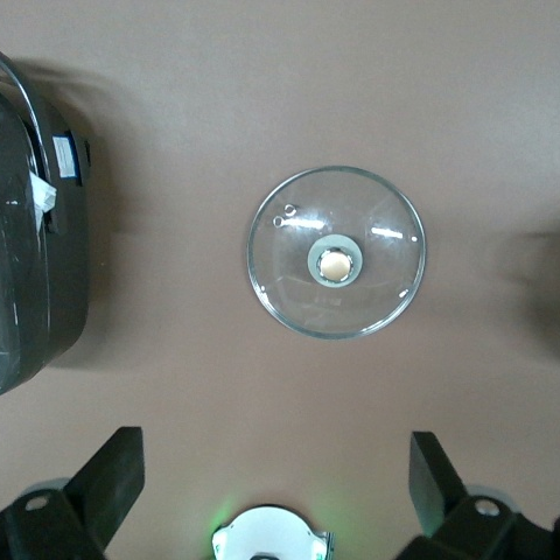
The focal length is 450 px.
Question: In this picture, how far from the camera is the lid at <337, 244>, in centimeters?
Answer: 57.0

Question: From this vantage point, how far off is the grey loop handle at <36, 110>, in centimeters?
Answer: 46.0

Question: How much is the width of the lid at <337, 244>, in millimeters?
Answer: 242

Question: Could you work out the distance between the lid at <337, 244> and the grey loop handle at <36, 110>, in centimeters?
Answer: 35.9

